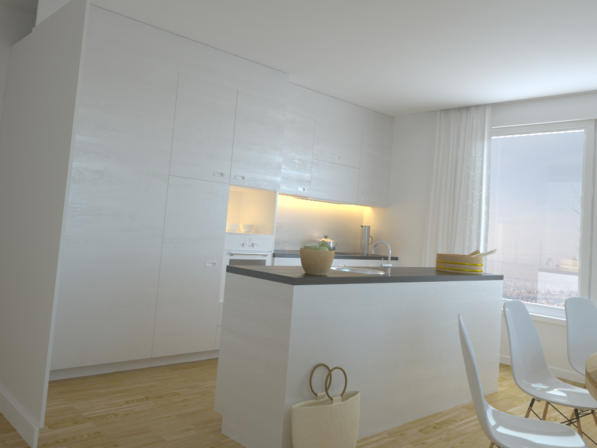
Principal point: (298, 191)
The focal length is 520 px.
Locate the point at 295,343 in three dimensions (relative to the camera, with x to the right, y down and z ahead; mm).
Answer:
(-17, 786, 2674)

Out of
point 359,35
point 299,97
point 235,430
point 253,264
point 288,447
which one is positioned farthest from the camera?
point 299,97

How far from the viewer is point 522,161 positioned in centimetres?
542

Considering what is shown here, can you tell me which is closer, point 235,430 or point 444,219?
point 235,430

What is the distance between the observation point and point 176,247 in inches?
166

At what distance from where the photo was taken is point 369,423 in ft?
10.2

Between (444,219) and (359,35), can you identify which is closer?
(359,35)

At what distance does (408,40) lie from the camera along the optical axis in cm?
396

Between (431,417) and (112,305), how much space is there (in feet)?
7.91

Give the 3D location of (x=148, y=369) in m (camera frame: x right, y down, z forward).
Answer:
(-1.18, 1.41, 4.09)

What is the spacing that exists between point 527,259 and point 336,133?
2.42 metres

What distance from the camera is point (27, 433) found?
2.66 metres

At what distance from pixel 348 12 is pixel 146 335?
2.85m

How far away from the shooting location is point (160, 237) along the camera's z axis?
4120 mm

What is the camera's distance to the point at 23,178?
3261 mm

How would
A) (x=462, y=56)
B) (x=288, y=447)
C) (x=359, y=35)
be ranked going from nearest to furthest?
(x=288, y=447) → (x=359, y=35) → (x=462, y=56)

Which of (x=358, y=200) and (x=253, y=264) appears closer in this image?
(x=253, y=264)

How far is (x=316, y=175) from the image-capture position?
5.62m

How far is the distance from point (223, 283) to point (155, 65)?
193 cm

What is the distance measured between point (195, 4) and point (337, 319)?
2339 millimetres

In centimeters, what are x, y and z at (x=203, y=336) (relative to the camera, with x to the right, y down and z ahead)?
(-81, 124, 440)

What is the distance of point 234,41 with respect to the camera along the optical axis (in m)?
4.27

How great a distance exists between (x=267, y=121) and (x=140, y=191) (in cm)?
144
